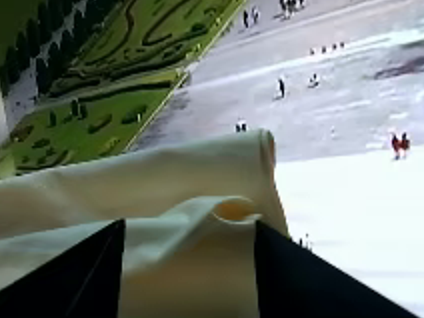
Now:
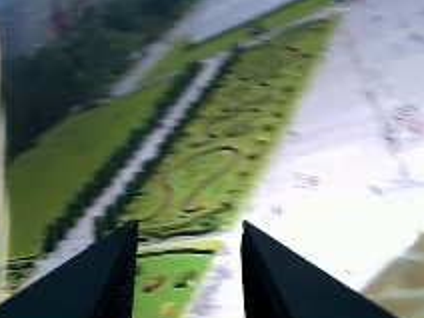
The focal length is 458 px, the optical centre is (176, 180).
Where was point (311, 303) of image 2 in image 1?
on the gripper
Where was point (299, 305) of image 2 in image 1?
on the gripper
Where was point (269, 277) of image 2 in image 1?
on the gripper
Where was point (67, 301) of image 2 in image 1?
on the gripper
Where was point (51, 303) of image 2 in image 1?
on the gripper
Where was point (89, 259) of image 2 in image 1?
on the gripper
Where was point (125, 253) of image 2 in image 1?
on the gripper
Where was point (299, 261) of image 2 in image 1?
on the gripper
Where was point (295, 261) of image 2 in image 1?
on the gripper
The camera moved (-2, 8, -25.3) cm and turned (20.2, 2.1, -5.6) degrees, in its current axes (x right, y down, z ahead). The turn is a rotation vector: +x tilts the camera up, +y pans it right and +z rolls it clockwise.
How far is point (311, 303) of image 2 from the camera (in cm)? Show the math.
Same point in image 1: it moves with the camera, so can't triangulate
Depth by eye ≈ 10.6 cm
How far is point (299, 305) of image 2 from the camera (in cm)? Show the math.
Same point in image 1: it moves with the camera, so can't triangulate
Depth by eye ≈ 10.7 cm
